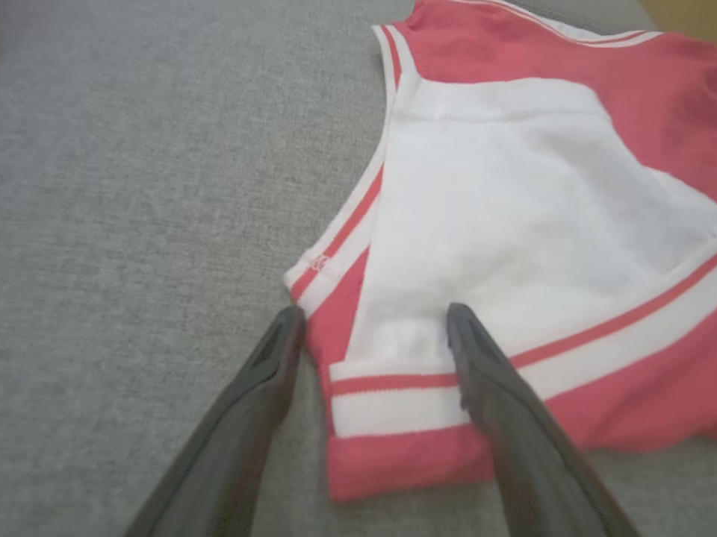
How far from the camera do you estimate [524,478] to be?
0.196 ft

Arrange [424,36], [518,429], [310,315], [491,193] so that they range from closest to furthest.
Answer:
[518,429], [310,315], [491,193], [424,36]

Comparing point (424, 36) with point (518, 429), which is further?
point (424, 36)

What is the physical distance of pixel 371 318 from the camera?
10.0 centimetres

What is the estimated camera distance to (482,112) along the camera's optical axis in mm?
148

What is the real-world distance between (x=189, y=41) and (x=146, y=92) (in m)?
0.04

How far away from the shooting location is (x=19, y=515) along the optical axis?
7.2 cm

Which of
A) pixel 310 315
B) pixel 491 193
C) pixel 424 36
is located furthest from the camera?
pixel 424 36

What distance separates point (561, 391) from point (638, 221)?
73 mm

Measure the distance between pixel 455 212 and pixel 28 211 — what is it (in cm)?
12.6

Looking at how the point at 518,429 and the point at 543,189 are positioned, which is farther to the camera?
the point at 543,189

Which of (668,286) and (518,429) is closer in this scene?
(518,429)

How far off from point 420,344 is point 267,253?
5.2 centimetres

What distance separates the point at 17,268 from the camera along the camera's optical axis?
0.313 feet

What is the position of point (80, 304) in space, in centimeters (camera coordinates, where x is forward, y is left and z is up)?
(9.4, 7.1, -0.9)

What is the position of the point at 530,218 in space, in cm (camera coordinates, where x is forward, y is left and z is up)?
(11.9, -5.7, 1.7)

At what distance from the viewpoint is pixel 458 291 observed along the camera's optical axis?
10.7cm

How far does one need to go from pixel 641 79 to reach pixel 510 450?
22.8cm

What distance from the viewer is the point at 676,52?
206mm

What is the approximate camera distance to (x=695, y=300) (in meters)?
0.11

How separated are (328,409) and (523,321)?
0.200 feet

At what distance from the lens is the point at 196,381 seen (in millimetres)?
90

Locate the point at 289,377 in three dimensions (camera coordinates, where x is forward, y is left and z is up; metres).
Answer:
(0.083, 0.016, -0.025)
